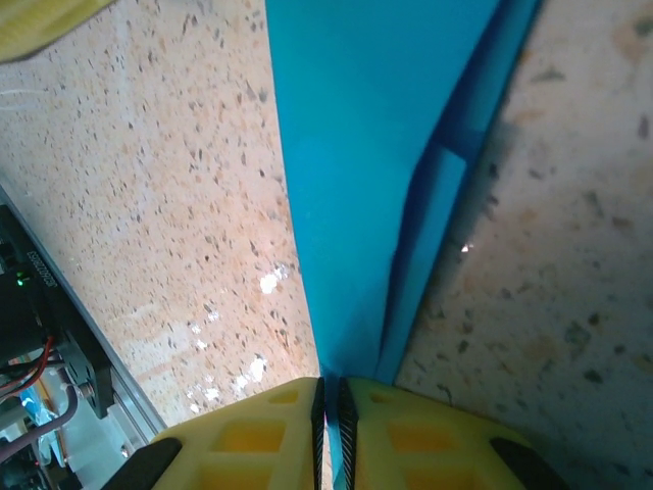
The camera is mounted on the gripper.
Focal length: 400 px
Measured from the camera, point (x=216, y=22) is 3.4 inches away.
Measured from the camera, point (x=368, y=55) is 2.4 inches away.
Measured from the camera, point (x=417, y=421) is 2.7 inches away.
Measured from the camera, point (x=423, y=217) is 2.5 inches away.
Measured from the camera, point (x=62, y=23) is 2.4 inches away.
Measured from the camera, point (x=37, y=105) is 7.8 inches away.
